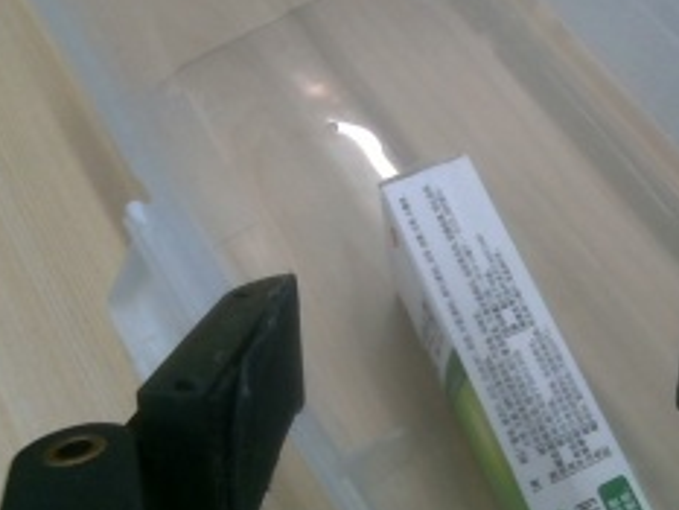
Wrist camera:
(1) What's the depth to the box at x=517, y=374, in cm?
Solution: 15 centimeters
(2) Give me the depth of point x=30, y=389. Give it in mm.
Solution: 272 millimeters
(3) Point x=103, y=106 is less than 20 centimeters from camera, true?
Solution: no
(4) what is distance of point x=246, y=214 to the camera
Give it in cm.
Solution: 29 centimeters
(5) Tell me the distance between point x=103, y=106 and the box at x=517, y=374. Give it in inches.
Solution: 10 inches
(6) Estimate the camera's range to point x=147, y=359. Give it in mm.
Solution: 212 millimeters
